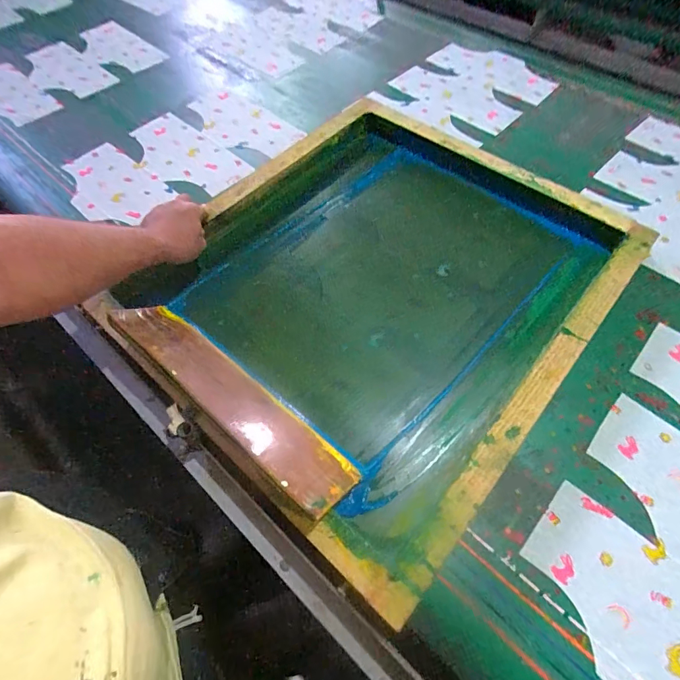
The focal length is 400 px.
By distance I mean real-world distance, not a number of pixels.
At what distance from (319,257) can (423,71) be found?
2.309ft

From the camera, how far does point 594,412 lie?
553 millimetres

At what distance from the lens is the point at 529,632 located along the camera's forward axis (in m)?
0.434

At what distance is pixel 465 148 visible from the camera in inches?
31.36

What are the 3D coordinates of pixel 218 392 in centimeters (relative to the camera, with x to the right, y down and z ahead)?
(-15.7, 6.8, 52.2)

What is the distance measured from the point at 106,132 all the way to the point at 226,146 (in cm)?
31.4

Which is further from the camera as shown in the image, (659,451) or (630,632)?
(659,451)

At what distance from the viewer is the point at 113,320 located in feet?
1.788

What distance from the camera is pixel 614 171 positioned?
33.05 inches

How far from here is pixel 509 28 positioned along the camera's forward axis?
3.664 feet

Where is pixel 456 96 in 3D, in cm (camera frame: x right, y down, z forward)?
(29.6, -61.9, 102.8)

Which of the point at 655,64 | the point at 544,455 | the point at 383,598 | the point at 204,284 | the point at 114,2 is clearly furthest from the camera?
the point at 114,2

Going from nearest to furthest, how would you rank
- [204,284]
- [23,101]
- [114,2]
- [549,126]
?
[204,284]
[549,126]
[23,101]
[114,2]

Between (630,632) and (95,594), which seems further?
(630,632)

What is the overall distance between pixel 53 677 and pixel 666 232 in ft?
3.324

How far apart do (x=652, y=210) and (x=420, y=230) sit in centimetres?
44.8

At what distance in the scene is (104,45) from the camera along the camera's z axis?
123.2cm

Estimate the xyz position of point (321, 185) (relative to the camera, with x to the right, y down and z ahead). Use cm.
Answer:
(-3.7, -30.8, 80.7)

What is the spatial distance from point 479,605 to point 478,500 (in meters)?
0.112

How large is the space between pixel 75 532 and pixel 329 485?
0.241 m

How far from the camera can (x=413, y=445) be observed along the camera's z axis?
1.744 feet

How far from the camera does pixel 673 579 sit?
1.485 feet

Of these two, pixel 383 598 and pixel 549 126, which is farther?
pixel 549 126
